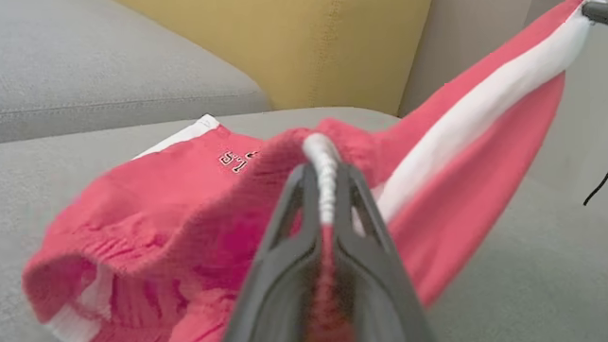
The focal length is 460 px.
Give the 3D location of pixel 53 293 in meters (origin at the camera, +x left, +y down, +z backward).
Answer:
(0.101, 0.049, -0.192)

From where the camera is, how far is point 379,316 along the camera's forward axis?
0.068 metres

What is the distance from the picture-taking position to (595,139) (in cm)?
96.7

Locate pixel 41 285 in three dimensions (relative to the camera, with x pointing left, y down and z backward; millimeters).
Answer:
(104, 46, -189)

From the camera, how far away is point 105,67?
0.634 metres

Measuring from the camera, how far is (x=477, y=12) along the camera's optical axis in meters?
0.874

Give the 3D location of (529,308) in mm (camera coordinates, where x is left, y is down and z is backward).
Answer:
(-159, 97, -324)

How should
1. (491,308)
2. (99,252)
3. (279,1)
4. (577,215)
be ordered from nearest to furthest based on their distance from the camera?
1. (99,252)
2. (491,308)
3. (577,215)
4. (279,1)

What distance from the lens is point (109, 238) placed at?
0.191 metres

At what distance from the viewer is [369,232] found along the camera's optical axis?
8.6 centimetres

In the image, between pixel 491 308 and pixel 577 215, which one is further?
pixel 577 215

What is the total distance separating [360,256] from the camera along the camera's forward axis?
3.02 inches

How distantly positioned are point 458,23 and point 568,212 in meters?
0.535

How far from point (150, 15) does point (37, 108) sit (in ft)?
2.177

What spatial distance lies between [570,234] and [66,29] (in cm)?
73.8

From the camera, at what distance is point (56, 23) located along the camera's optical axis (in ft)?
2.405

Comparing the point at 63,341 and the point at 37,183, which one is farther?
the point at 37,183

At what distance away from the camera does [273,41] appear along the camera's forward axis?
32.71 inches

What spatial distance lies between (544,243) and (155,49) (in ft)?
2.060

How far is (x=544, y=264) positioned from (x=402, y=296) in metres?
0.368

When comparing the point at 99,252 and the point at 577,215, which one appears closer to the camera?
the point at 99,252

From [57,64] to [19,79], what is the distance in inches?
2.45

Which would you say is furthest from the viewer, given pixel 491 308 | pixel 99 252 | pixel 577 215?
pixel 577 215
